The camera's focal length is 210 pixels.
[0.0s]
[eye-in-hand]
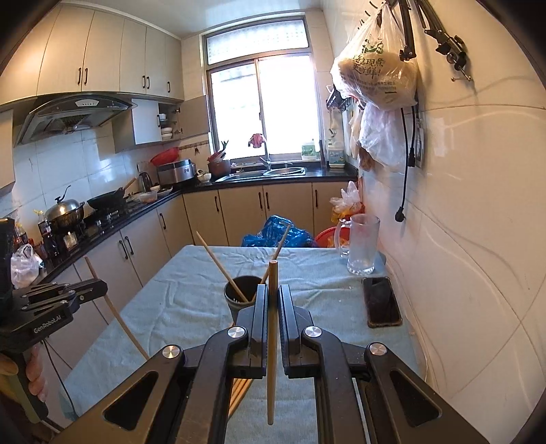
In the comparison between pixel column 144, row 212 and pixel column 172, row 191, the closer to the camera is pixel column 144, row 212.
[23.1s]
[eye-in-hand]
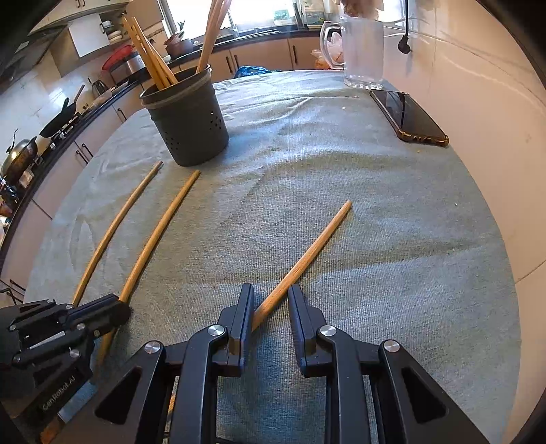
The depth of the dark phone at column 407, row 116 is 0.211 meters.
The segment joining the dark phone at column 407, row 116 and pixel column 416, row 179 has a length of 0.135 meters.
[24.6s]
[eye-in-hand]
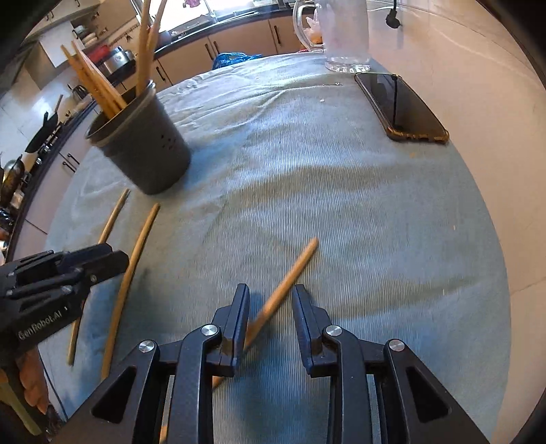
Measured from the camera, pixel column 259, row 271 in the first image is 0.599 meters away.
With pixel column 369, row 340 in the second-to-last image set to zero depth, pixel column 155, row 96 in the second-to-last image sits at 0.037 meters.
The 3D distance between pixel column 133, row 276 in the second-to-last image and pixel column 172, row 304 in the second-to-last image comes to 0.050 meters.
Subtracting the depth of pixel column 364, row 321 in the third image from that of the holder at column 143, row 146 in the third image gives 0.038 meters.
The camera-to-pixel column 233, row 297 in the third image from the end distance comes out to 0.394 meters.
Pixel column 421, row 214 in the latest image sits 0.130 meters from the camera.
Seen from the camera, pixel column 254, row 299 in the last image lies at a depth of 0.133 meters.
